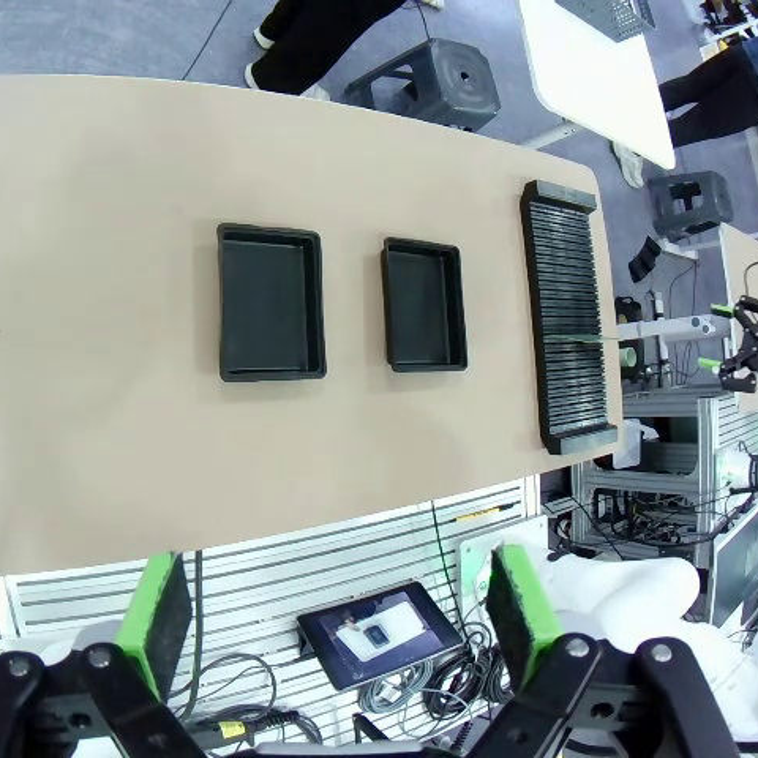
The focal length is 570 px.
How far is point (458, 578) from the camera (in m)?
1.026
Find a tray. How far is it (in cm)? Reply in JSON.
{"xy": [269, 267], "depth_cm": 71.5}
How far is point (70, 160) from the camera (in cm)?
58.9
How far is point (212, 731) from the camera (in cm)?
74.9
